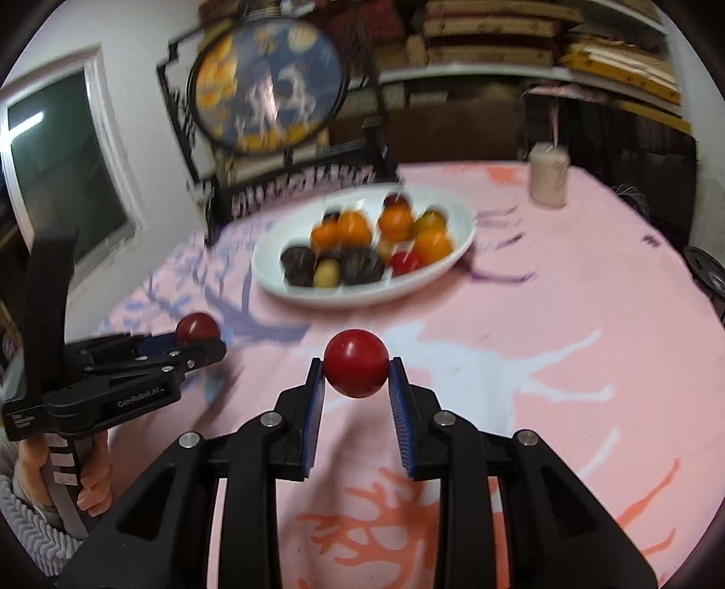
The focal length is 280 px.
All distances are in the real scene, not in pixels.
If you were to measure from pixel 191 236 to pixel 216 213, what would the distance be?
0.115m

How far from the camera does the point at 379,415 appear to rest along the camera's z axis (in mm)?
166

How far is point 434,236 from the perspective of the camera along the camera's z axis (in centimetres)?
24.5

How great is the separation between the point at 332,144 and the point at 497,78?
83.1cm

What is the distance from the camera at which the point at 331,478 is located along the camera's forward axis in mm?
136

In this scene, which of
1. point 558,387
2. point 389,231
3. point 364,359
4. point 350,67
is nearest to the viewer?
point 364,359

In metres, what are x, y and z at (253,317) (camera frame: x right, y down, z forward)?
(-0.109, 0.022, 0.274)

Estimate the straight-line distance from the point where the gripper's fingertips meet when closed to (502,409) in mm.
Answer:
95

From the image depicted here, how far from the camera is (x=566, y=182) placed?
0.306m

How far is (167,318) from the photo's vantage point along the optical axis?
316 millimetres

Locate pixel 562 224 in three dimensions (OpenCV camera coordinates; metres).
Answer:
(0.269, -0.094, 0.288)

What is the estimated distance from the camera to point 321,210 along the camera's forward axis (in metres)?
0.399

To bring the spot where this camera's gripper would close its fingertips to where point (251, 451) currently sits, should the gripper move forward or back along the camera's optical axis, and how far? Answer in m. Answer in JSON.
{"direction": "back", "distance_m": 0.066}

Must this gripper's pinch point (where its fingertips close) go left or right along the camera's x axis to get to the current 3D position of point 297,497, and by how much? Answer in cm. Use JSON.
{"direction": "left", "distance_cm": 3.6}

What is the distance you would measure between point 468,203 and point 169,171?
4.645 feet

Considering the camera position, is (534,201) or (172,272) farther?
(172,272)

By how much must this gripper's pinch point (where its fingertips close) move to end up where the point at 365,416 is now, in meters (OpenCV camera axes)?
(0.004, 0.041, 0.038)

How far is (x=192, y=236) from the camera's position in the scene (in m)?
0.551

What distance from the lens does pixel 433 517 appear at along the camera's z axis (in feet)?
0.345

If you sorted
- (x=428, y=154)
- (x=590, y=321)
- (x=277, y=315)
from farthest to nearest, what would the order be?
1. (x=428, y=154)
2. (x=277, y=315)
3. (x=590, y=321)

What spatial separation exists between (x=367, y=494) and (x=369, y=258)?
0.612 feet

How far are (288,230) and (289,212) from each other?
0.159 m

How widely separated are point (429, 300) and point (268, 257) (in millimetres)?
197

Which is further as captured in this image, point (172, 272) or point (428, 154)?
point (428, 154)

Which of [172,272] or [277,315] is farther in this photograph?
[172,272]

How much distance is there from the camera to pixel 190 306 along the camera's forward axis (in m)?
0.326

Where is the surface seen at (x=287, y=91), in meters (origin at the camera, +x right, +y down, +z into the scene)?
(-0.130, -0.374, 0.399)
